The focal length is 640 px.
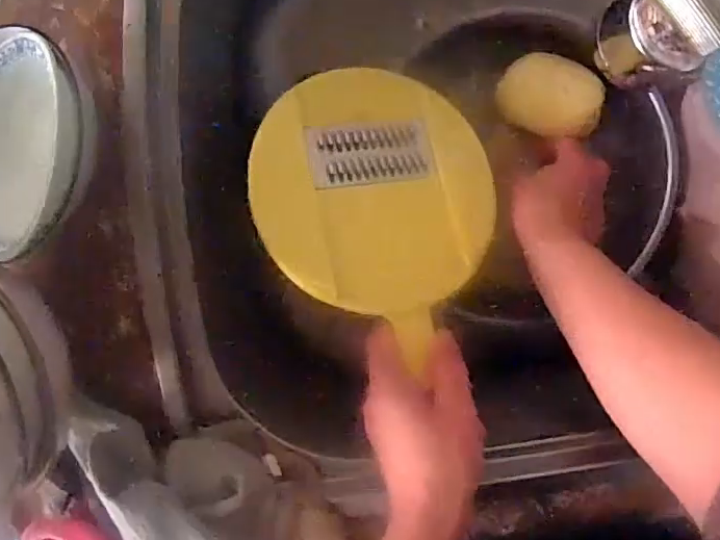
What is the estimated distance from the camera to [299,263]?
366mm

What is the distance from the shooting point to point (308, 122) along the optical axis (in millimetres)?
395

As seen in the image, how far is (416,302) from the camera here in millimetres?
379

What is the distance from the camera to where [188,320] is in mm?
379

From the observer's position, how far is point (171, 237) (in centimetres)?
37.2

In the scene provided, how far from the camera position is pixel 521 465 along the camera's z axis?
0.385 meters

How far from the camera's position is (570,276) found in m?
0.368

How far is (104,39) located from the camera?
0.357 meters

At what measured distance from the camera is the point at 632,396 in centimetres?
31.7
